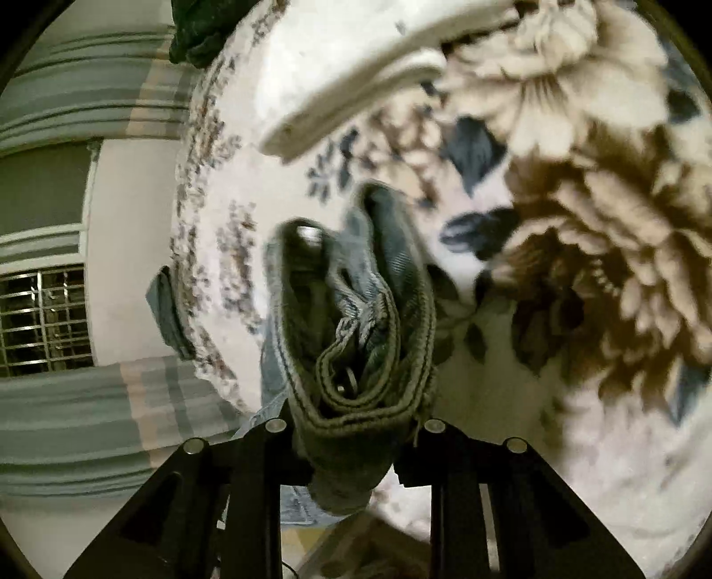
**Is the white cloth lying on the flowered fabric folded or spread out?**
Folded

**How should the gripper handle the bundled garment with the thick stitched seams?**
Grip it firmly across its layers and move it slowly so it doesn't come undone.

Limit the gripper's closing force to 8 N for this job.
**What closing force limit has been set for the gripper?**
8 N

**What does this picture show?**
A gripper with black fingers is at a rolled-up piece of denim-like clothing above a floral bedspread, with curtains and a barred window off to the side.

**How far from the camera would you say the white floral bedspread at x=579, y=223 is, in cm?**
Close to 9.6 centimeters.

